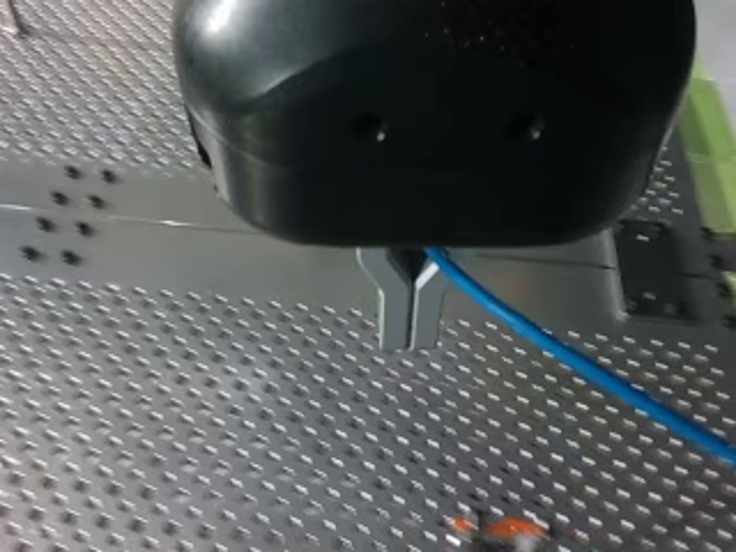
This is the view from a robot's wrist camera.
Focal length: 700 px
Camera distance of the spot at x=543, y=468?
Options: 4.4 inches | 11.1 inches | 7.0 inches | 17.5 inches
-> 17.5 inches
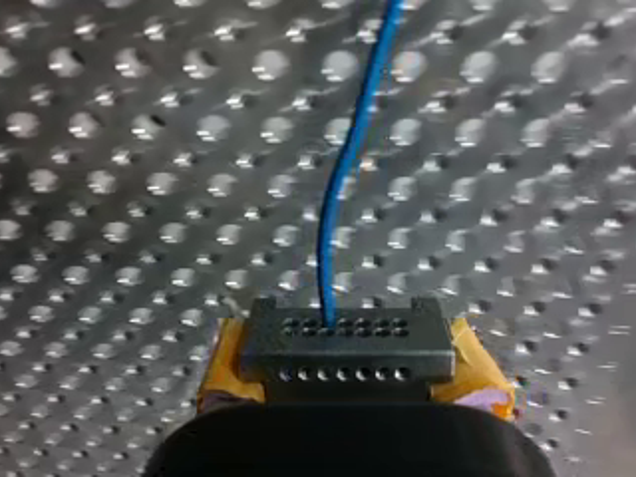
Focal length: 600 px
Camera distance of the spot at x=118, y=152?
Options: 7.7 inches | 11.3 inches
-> 7.7 inches
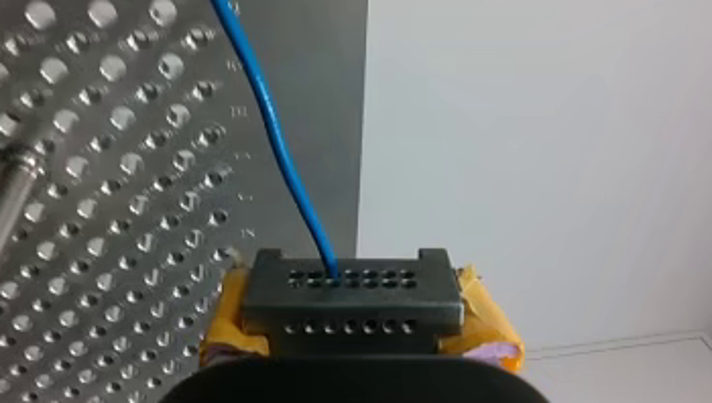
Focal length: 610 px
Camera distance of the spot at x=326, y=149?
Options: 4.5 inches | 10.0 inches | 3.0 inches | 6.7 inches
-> 10.0 inches
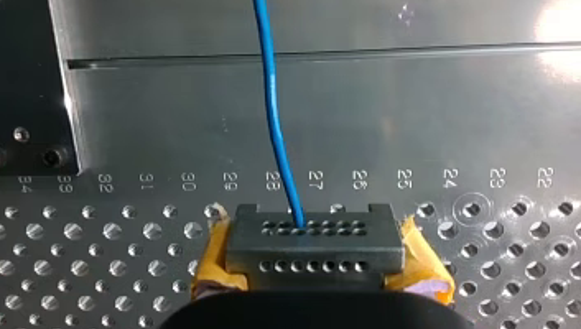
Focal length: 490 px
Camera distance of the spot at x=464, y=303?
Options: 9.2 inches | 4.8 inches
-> 9.2 inches
